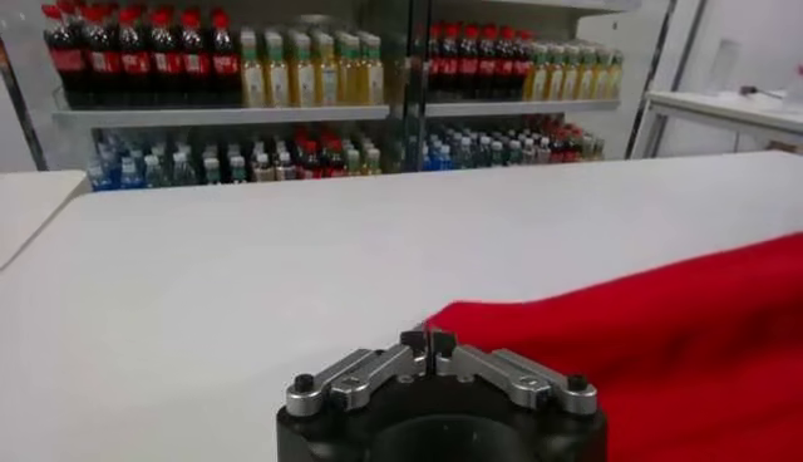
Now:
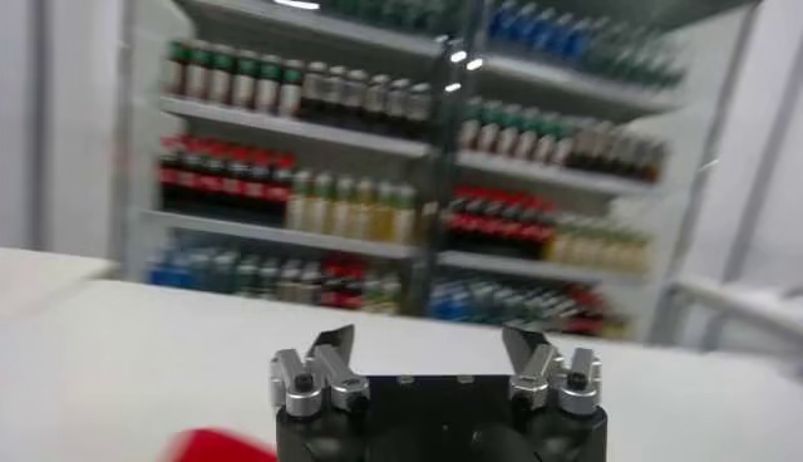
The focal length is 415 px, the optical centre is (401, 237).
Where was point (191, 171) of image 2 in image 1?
[104, 49]
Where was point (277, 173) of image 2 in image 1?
[217, 38]
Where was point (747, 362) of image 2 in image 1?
[773, 154]
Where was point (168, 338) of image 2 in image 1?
[239, 245]
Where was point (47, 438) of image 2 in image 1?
[202, 394]
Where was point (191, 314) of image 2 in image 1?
[240, 213]
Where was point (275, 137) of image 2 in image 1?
out of view
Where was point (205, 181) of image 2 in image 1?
[128, 61]
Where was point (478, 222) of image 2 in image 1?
[456, 65]
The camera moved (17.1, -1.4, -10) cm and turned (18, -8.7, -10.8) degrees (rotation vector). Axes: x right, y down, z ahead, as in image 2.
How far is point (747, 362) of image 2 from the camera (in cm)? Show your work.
Same point in image 1: (773, 154)
Lens distortion: small
Corrected for the turn = (773, 154) rotated by (-18, 8.7, 10.8) degrees = (910, 374)
Disparity in x = 910 − 747 = 163 px
Pixels from centre = 910 − 401 = 509 px
Depth = (focal length × move right − pixels from centre × move ahead) / disparity = (415 × 17.1 − 509 × (-10)) / 163 = (7096.5 − (-5090)) / 163 = 12186.5 / 163 = 74.8 cm
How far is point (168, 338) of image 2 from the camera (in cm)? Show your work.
Same point in image 1: (239, 245)
Lens distortion: small
Corrected for the turn = (239, 245) rotated by (-18, 8.7, 10.8) degrees = (292, 351)
Disparity in x = 292 − 168 = 124 px
Pixels from centre = 292 − 401 = -109 px
Depth = (focal length × move right − pixels from centre × move ahead) / disparity = (415 × 17.1 − (-109) × (-10)) / 124 = (7096.5 − 1090) / 124 = 6006.5 / 124 = 48.4 cm
